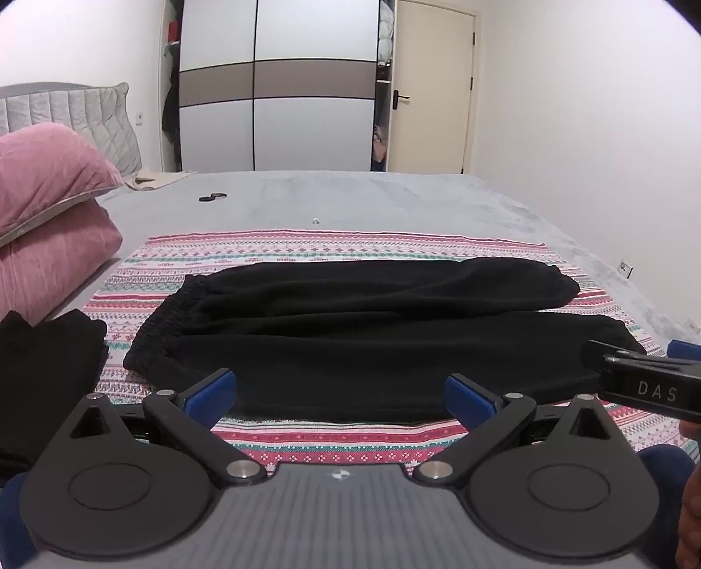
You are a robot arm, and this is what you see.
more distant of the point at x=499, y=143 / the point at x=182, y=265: The point at x=499, y=143.
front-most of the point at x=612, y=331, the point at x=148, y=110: The point at x=612, y=331.
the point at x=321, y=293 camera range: 0.5m.
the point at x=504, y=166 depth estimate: 2.2m.
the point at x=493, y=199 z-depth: 1.3m.
